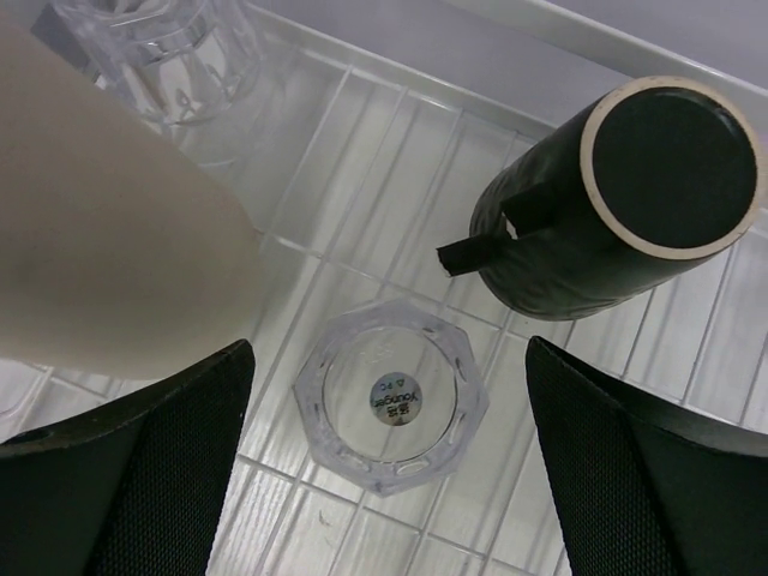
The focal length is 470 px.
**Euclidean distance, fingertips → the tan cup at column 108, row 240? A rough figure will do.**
8 cm.

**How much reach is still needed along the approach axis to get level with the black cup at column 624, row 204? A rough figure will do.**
1 cm.

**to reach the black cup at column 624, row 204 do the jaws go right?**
Yes.

